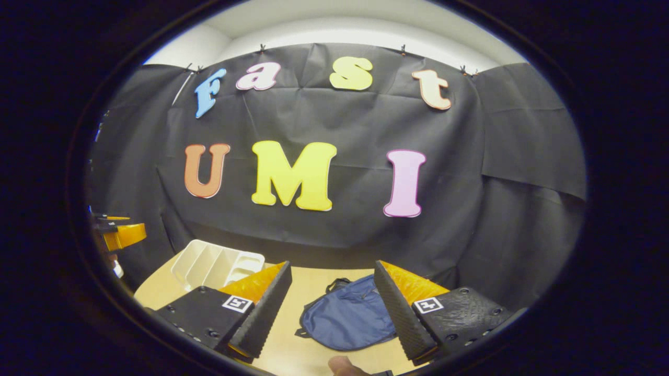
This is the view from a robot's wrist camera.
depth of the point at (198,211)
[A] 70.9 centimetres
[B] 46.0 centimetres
A
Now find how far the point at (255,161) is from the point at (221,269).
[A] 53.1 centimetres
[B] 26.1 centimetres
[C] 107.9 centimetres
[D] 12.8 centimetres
A
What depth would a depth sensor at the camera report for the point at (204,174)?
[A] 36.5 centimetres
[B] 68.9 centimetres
B
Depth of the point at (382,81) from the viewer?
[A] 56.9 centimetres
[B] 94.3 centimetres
A
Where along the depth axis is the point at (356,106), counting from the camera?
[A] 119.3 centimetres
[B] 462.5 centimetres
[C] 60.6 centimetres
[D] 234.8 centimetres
C
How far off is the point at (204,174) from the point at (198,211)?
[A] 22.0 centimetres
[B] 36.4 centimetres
A
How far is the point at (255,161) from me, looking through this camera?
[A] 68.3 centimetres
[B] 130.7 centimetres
A
